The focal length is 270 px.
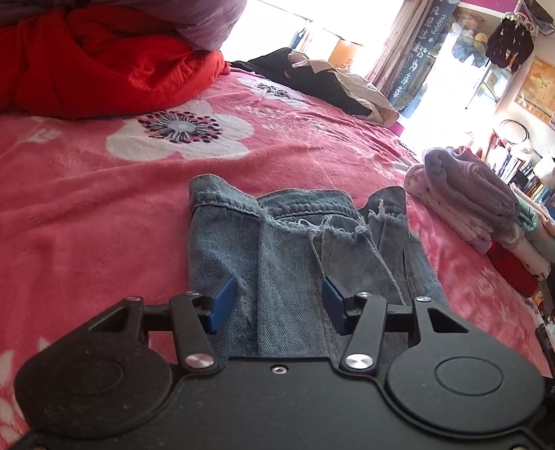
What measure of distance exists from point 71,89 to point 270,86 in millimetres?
578

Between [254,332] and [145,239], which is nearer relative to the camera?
[254,332]

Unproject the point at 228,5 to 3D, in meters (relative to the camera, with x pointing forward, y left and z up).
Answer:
(0.310, 0.077, 0.341)

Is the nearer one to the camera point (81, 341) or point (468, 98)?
point (81, 341)

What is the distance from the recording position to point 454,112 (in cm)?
141.5

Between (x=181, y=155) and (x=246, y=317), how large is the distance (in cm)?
19.3

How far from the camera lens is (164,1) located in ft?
0.763

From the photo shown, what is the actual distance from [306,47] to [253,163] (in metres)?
3.178

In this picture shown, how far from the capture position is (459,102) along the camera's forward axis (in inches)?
53.75

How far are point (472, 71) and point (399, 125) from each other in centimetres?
74.5

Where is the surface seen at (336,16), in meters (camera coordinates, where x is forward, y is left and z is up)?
(2.412, -0.695, 2.460)

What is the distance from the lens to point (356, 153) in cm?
52.6

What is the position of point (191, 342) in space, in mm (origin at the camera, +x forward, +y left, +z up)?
(68, 24, -33)

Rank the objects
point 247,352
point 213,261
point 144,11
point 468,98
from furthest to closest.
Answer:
point 468,98
point 144,11
point 213,261
point 247,352

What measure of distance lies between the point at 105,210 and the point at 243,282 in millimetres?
118

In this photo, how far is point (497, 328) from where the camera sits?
0.280m

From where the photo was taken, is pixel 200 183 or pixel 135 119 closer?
pixel 200 183

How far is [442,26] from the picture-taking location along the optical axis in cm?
137.2

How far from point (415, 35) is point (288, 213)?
231.6 centimetres

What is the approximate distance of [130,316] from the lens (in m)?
0.079

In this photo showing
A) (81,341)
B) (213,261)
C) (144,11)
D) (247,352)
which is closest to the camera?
(81,341)

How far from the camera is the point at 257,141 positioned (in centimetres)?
37.0

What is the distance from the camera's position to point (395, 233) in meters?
0.235
